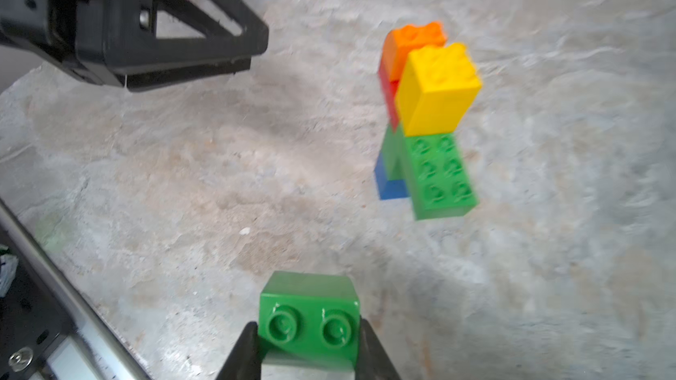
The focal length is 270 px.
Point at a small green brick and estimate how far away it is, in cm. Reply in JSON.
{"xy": [310, 305], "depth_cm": 8.8}
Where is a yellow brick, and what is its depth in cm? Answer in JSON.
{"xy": [440, 85], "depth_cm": 15.3}
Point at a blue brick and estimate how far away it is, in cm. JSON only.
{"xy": [391, 188], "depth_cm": 25.6}
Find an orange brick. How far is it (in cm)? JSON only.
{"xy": [407, 38], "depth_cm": 18.0}
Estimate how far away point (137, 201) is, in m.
0.30
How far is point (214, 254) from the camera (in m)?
0.26
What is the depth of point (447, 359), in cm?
21.0
